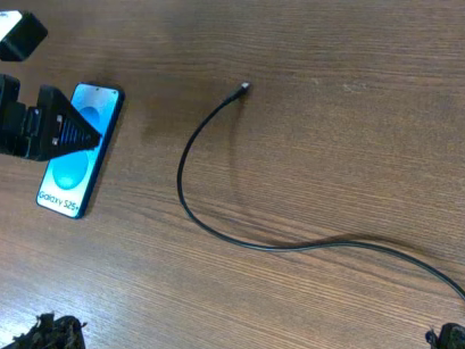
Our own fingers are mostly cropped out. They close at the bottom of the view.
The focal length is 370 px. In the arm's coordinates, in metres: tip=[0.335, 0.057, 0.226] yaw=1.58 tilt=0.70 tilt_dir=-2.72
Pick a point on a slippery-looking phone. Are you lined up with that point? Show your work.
Slippery-looking phone: pixel (73, 169)
Going straight down, the gripper lands at: (351, 297)
Gap right in the image ~ -0.313 m
Gap up in the image ~ 0.137 m
Image right, in the arm's axes = (cos(yaw), sin(yaw)) = (cos(1.58), sin(1.58)) = (-0.009, 1.000)
Image up, in the arm's axes = (-sin(yaw), cos(yaw)) = (-1.000, -0.009)
Move = gap right * image right + gap up * image up = -0.313 * (-0.009, 1.000) + 0.137 * (-1.000, -0.009) = (-0.134, -0.314) m
Goal = tip + move = (0.335, 0.057) + (-0.134, -0.314) = (0.201, -0.257) m
Length of the move = sqrt((-0.134)**2 + (-0.314)**2) = 0.341 m
Lined up (within 0.02 m)? 0.341 >= 0.02, so no
